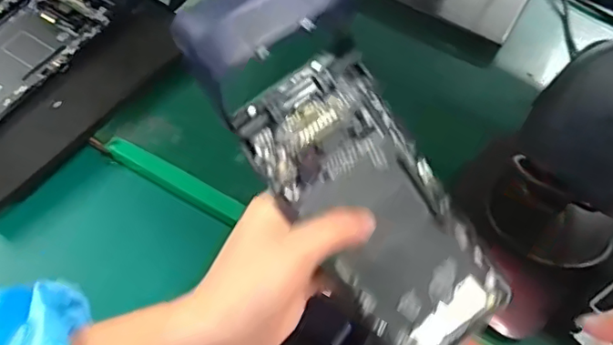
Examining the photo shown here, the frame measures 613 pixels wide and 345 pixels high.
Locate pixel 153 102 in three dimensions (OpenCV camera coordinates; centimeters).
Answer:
(-13.4, -6.1, 48.7)

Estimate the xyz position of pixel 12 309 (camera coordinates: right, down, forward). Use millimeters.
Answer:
(-159, 74, 298)

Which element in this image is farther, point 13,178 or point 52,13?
point 52,13

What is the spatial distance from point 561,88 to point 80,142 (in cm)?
36.3

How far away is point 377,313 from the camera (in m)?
0.301

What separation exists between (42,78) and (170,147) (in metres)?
0.123

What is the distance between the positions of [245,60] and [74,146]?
265mm

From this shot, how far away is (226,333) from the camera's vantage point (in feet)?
0.935

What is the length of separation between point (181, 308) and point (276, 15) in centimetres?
15.3

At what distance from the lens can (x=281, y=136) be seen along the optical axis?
290 mm

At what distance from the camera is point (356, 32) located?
0.622 metres

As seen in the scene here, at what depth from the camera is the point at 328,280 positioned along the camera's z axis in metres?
0.330

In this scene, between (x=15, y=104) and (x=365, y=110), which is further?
(x=15, y=104)

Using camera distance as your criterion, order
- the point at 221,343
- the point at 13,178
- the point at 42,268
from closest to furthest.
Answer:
1. the point at 221,343
2. the point at 13,178
3. the point at 42,268

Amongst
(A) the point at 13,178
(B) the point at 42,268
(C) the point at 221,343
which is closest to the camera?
(C) the point at 221,343

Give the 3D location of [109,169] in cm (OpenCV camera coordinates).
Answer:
(-17.3, -0.2, 49.0)

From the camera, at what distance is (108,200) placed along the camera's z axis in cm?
50.2

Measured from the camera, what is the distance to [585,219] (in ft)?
1.498

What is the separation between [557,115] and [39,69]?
15.93 inches

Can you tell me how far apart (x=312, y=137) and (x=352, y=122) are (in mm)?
23

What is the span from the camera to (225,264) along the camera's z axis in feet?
0.941

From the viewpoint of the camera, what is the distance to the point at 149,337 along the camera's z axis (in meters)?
0.286

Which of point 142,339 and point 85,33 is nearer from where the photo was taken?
point 142,339
